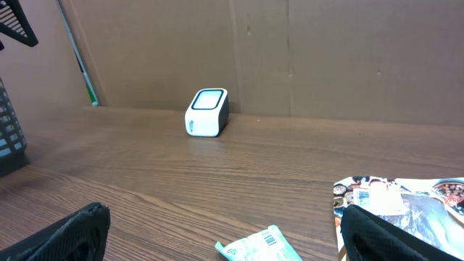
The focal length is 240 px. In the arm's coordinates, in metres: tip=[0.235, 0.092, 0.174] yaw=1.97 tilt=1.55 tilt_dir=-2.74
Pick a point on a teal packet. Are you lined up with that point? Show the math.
Teal packet: at (266, 246)
Where the gripper would land, going straight down: below the picture
Offset right in the picture ≈ 0.022 m
Offset up in the picture ≈ 0.110 m
Picture right, in the arm's axes = (cos(yaw), sin(yaw)) = (cos(1.97), sin(1.97)) = (-0.389, 0.921)
Picture up, in the arm's axes = (-sin(yaw), cos(yaw)) = (-0.921, -0.389)
Move = offset right × picture right + offset up × picture up = 0.022 × (-0.389, 0.921) + 0.110 × (-0.921, -0.389) = (-0.110, -0.023) m
New position = tip + move = (0.235, 0.092) + (-0.110, -0.023) = (0.125, 0.069) m
Distance to move = √((-0.110)² + (-0.023)²) = 0.112 m
Lined up (within 0.02 m)? 0.112 ≥ 0.02, so no
